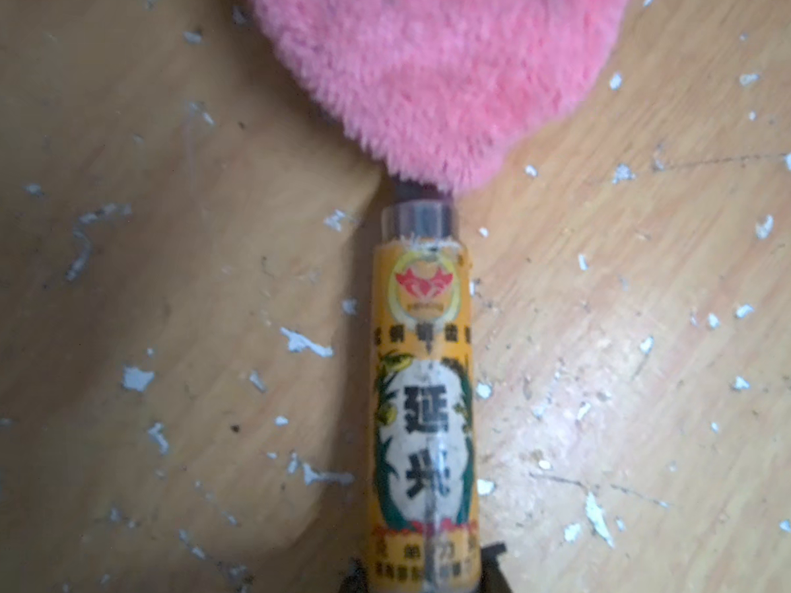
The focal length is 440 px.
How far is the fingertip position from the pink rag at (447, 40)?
Roughly 10.4 cm
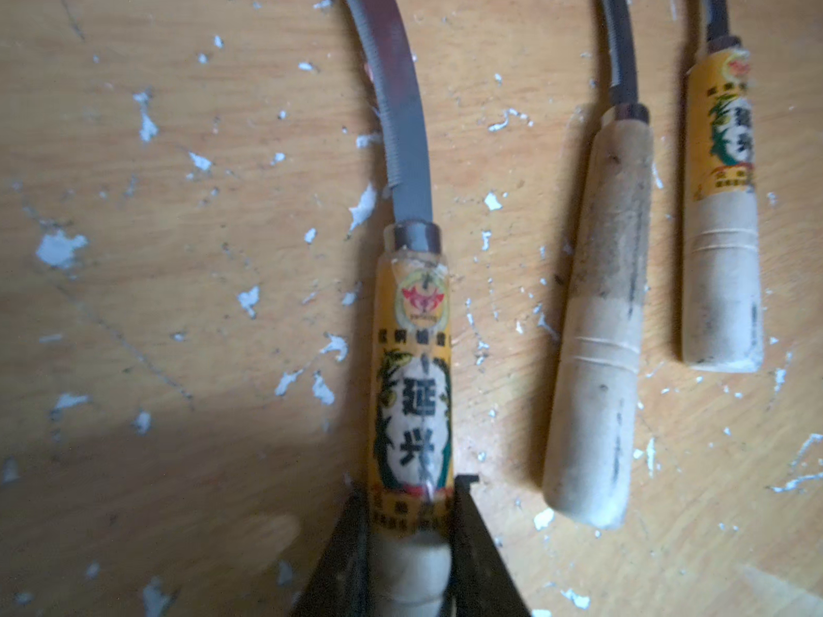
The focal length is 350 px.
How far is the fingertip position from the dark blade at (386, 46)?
Roughly 11.9 cm
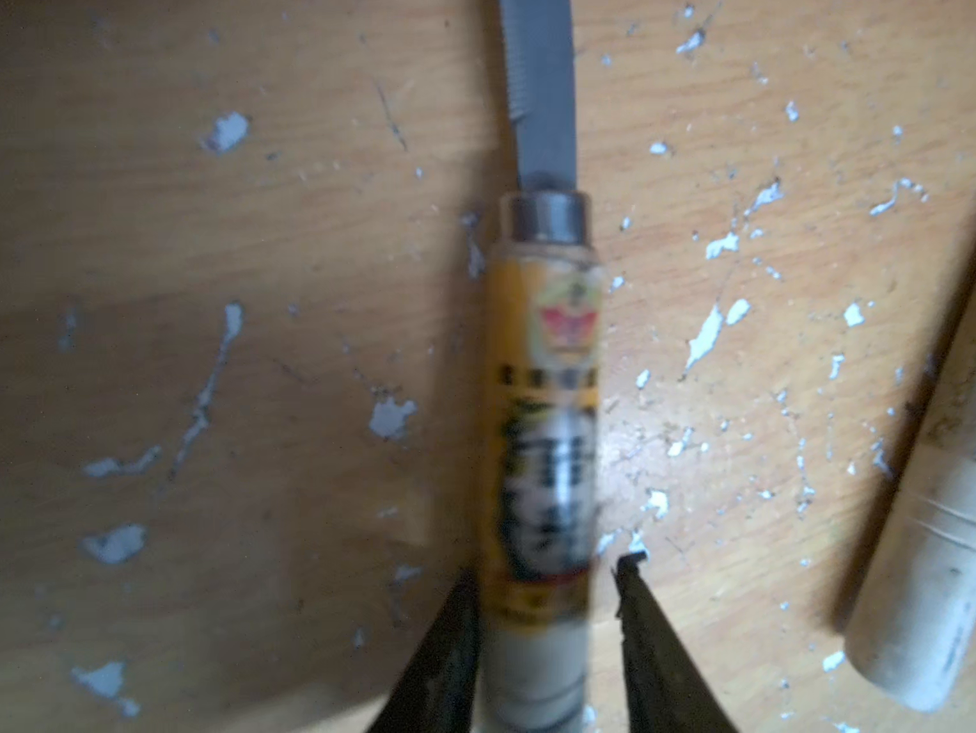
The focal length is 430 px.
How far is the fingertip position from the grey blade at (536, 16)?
Roughly 10.6 cm
